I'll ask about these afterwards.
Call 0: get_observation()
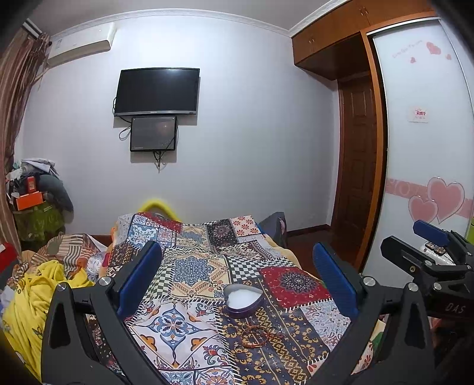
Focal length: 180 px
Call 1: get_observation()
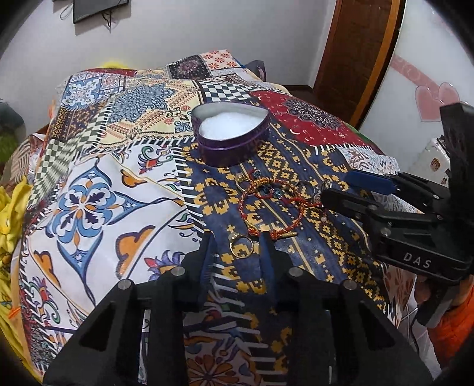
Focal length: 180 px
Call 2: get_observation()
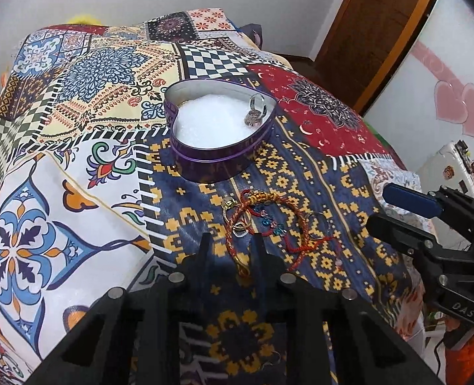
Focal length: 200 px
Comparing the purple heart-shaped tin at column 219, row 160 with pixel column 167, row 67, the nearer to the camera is the purple heart-shaped tin at column 219, row 160.
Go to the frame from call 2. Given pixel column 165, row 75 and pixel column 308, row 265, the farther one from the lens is pixel column 165, row 75.
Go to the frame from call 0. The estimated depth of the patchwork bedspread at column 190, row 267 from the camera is 50.6 cm.
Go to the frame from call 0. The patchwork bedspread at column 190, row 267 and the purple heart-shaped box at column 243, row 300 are 20.6 cm apart.
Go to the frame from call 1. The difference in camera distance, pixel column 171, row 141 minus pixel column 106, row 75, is -15.2 cm.
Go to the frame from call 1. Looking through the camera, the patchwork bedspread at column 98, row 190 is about 12.8 cm away.
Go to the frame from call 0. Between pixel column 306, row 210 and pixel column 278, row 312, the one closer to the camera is pixel column 278, row 312.
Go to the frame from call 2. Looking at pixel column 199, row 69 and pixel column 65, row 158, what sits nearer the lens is pixel column 65, row 158.
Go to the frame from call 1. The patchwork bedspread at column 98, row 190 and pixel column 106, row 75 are 52.0 cm apart.
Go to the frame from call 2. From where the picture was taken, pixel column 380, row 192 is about 16.3 cm away.
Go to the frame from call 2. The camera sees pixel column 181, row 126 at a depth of 15.2 cm.
